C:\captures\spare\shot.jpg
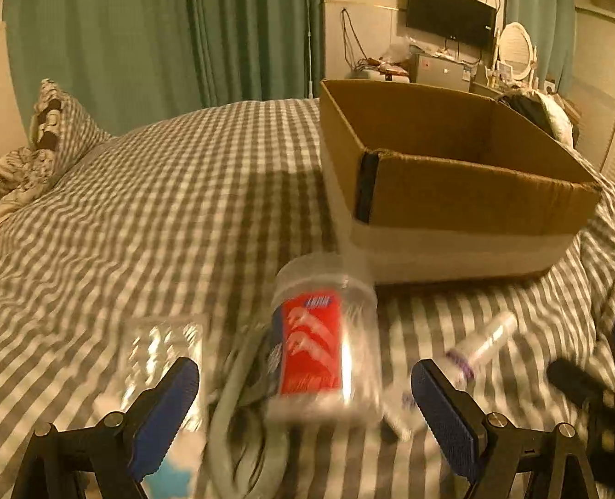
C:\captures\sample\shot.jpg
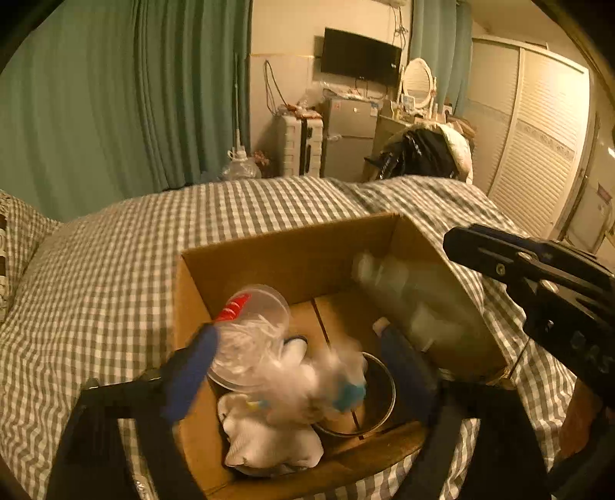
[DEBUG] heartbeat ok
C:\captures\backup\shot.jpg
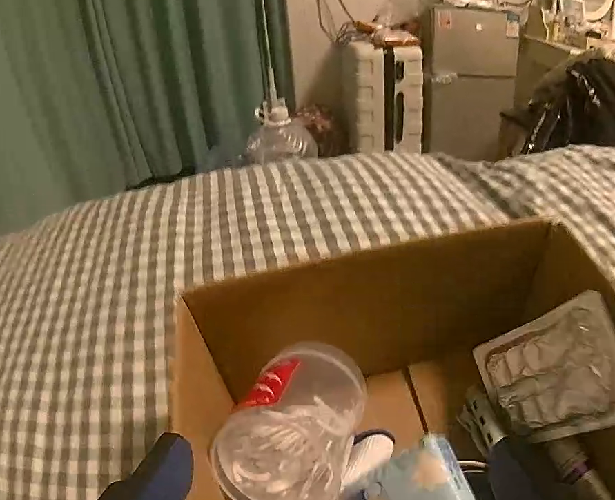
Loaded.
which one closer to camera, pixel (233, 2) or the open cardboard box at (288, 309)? the open cardboard box at (288, 309)
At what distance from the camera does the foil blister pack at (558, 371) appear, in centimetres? approx. 19.4 cm
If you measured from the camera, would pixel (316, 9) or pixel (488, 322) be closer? pixel (488, 322)
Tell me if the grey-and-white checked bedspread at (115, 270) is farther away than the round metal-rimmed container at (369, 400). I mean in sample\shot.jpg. yep
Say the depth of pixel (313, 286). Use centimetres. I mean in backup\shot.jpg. approx. 21.3 cm
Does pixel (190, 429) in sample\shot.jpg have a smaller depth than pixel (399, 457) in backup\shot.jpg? yep
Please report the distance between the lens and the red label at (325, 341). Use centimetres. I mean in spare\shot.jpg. approx. 11.9 cm
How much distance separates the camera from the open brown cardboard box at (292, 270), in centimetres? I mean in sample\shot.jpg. approx. 22.3 cm
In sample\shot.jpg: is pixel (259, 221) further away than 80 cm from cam nope
